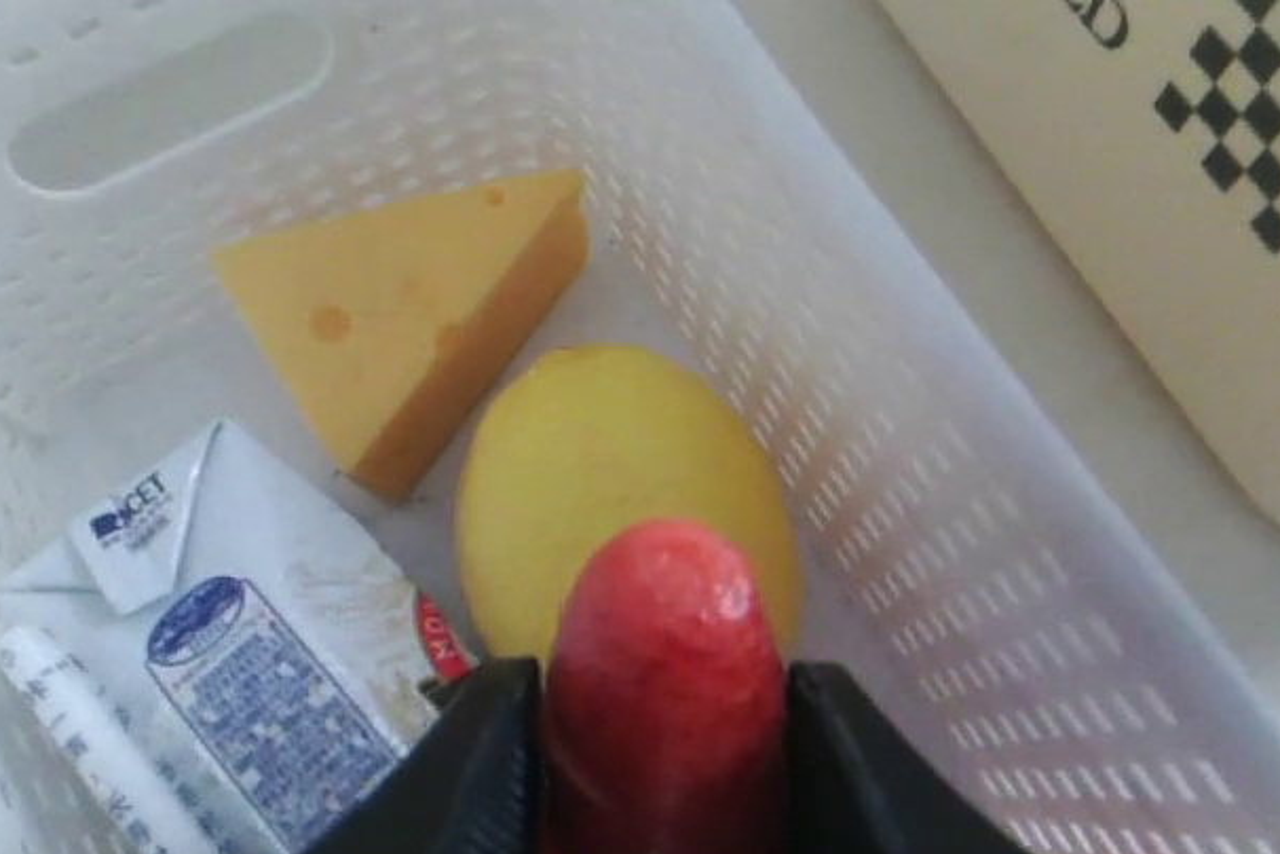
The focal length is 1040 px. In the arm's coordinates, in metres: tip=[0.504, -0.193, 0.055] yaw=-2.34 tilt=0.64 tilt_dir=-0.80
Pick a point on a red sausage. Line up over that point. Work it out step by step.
Red sausage: at (668, 738)
Where the gripper would land: (674, 737)
Offset right in the image ≈ -0.001 m
Offset up in the image ≈ -0.001 m
Image right, in the arm's axes = (cos(yaw), sin(yaw)) = (cos(-2.34), sin(-2.34)) = (-0.696, -0.718)
Image up, in the arm's axes = (-sin(yaw), cos(yaw)) = (0.718, -0.696)
Move = offset right * image right + offset up * image up = -0.001 * (-0.696, -0.718) + (-0.001) * (0.718, -0.696) = (0.000, 0.001) m
New position = tip + move = (0.504, -0.193) + (0.000, 0.001) = (0.504, -0.192) m
Length of the move = sqrt(0.000^2 + 0.001^2) = 0.001 m
Lined up already (within 0.02 m)? 0.001 < 0.02, so yes
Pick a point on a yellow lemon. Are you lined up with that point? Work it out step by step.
Yellow lemon: at (622, 497)
Where the gripper would land: (674, 737)
Offset right in the image ≈ -0.007 m
Offset up in the image ≈ 0.035 m
Image right, in the arm's axes = (cos(yaw), sin(yaw)) = (cos(-2.34), sin(-2.34)) = (-0.696, -0.718)
Image up, in the arm's axes = (-sin(yaw), cos(yaw)) = (0.718, -0.696)
Move = offset right * image right + offset up * image up = -0.007 * (-0.696, -0.718) + 0.035 * (0.718, -0.696) = (0.030, -0.019) m
New position = tip + move = (0.504, -0.193) + (0.030, -0.019) = (0.534, -0.212) m
Length of the move = sqrt(0.030^2 + (-0.019)^2) = 0.036 m
Lined up (within 0.02 m)? 0.036 >= 0.02, so no
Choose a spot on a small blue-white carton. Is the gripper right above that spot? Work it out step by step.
Small blue-white carton: at (220, 654)
Where the gripper would land: (674, 737)
Offset right in the image ≈ -0.063 m
Offset up in the image ≈ 0.011 m
Image right, in the arm's axes = (cos(yaw), sin(yaw)) = (cos(-2.34), sin(-2.34)) = (-0.696, -0.718)
Image up, in the arm's axes = (-sin(yaw), cos(yaw)) = (0.718, -0.696)
Move = offset right * image right + offset up * image up = -0.063 * (-0.696, -0.718) + 0.011 * (0.718, -0.696) = (0.052, 0.038) m
New position = tip + move = (0.504, -0.193) + (0.052, 0.038) = (0.556, -0.155) m
Length of the move = sqrt(0.052^2 + 0.038^2) = 0.064 m
Lined up (within 0.02 m)? 0.064 >= 0.02, so no
